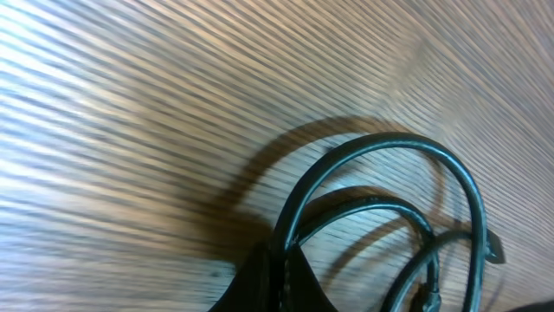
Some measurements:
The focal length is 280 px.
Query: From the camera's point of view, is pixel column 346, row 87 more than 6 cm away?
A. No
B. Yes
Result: B.
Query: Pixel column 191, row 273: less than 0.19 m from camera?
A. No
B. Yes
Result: B.
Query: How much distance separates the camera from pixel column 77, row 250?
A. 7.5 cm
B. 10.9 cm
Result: A.
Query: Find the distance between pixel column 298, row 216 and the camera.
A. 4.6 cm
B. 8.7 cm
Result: B.
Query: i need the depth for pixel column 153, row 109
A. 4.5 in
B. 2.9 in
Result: B.
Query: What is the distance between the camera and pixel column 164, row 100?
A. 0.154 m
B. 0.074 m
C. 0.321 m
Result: B.
